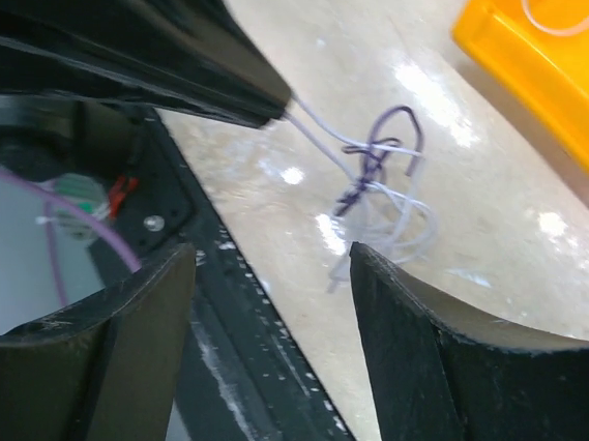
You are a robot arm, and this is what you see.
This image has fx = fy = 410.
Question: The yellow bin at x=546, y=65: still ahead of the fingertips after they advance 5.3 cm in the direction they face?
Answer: Yes

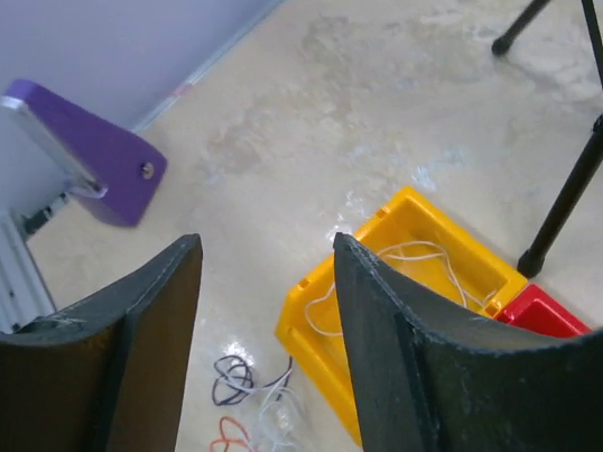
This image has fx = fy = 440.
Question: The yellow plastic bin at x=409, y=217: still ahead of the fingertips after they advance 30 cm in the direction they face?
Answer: No

